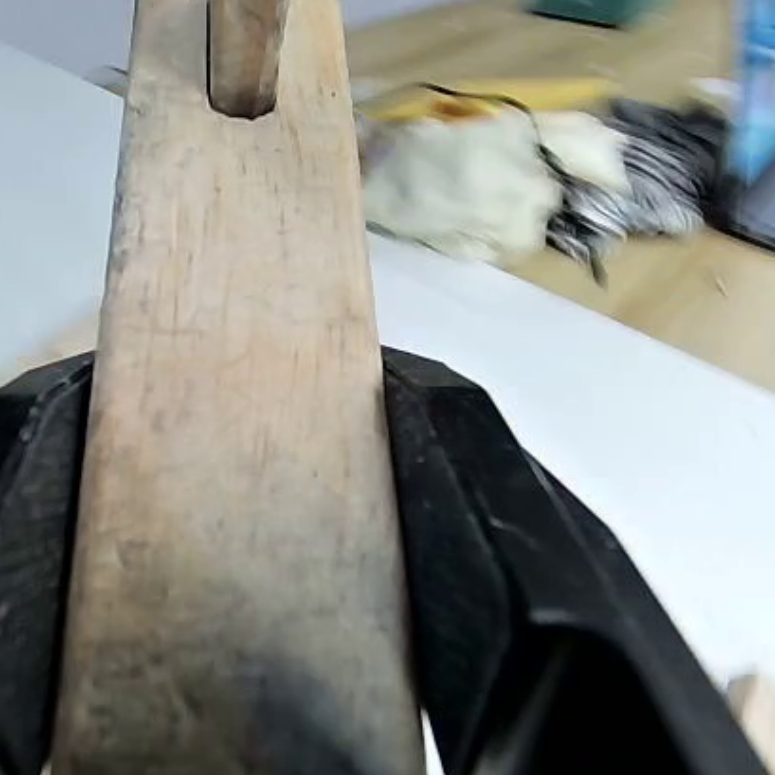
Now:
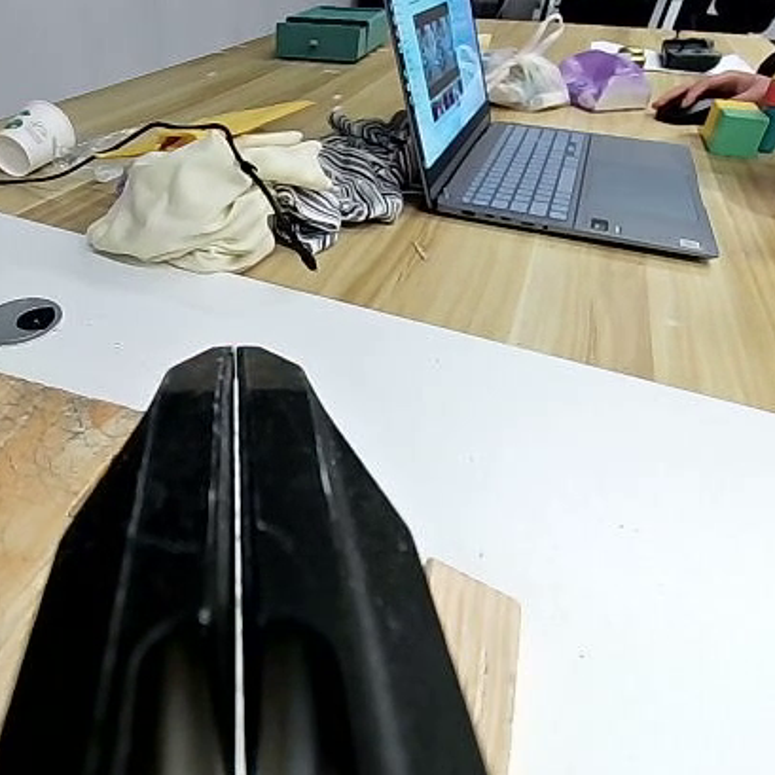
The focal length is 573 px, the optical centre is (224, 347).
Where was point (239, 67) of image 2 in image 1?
[486, 19]
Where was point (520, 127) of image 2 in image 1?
out of view
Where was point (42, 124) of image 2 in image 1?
hidden
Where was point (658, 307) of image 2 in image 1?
out of view
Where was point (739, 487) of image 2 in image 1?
out of view
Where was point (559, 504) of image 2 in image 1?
out of view
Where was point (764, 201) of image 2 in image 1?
out of view
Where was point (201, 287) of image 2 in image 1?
[459, 276]
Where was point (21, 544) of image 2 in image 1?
hidden
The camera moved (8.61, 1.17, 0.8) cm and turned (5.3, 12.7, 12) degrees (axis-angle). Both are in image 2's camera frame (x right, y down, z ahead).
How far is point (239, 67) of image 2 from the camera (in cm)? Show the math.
Match in image 1: (486, 19)
Lens distortion: small
Without the rotation = (486, 19) rotated by (-5.3, -12.7, -12) degrees = (278, 73)
Parallax in x = 278 - 239 = 39 px
Pixels from centre = 278 - 224 = 54 px
Depth = (focal length * move right - pixels from centre * move ahead) / parallax = (573 * 8.61 - 54 * 0.8) / 39 = (4933.53 - 43.2) / 39 = 4890.33 / 39 = 125.4 cm
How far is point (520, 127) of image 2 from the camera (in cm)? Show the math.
Match in image 1: out of view, so can't triangulate
Depth: about 77.4 cm
